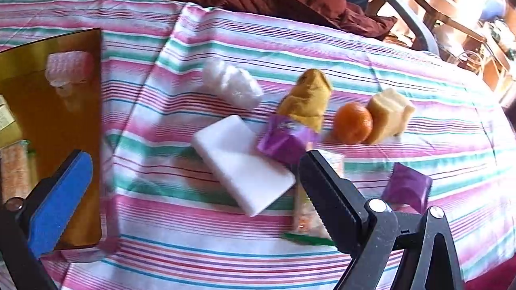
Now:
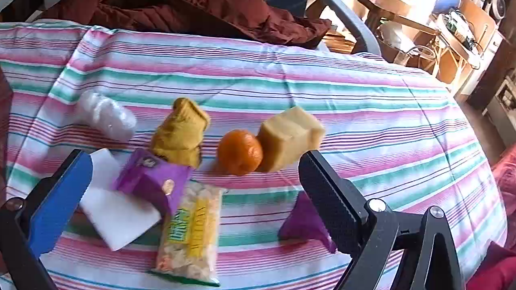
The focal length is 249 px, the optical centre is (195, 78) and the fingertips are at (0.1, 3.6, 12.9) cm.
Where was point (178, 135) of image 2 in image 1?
[313, 102]
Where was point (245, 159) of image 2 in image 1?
[361, 128]
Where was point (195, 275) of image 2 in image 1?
[328, 234]
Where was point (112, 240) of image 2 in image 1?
[253, 204]
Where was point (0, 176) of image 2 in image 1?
[106, 145]
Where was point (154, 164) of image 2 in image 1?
[297, 127]
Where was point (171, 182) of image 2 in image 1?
[311, 144]
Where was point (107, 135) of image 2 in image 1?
[230, 104]
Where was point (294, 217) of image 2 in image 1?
[392, 184]
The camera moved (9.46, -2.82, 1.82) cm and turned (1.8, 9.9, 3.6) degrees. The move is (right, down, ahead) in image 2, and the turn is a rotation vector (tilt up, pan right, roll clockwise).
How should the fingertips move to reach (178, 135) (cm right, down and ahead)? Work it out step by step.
Match in image 1: (313, 102)
Lens distortion: too large to triangulate
Estimated depth: about 22.8 cm
Right of the camera = (x - centre x) * depth / focal length = (178 - 195) * 22.8 / 249 = -1.6 cm
Down from the camera = (y - centre y) * depth / focal length = (135 - 78) * 22.8 / 249 = 5.2 cm
From the fingertips = (right, down, depth) - fingertips = (-1.6, 5.2, 22.8) - (0.1, 3.6, 12.9) = (-1.7, 1.6, 9.9) cm
Between the fingers? no
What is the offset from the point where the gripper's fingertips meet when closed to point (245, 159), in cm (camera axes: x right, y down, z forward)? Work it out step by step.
Match in image 1: (361, 128)
Lens distortion: too large to triangulate
Estimated depth: about 23.3 cm
Right of the camera: about 4.9 cm
Down from the camera: about 8.0 cm
From the fingertips = (right, down, depth) - fingertips = (4.9, 8.0, 23.3) - (0.1, 3.6, 12.9) = (4.8, 4.4, 10.4) cm
Between the fingers? no
